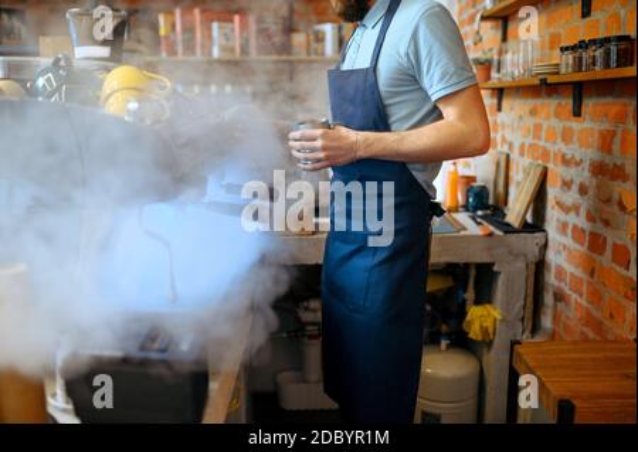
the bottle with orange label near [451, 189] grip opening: 0.04 meters
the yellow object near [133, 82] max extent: 0.13 meters
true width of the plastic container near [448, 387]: 0.24 meters
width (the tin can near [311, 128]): 0.08 meters
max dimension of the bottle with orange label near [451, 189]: 0.18 meters
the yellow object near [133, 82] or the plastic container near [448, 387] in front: The yellow object
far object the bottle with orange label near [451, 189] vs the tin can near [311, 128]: The bottle with orange label
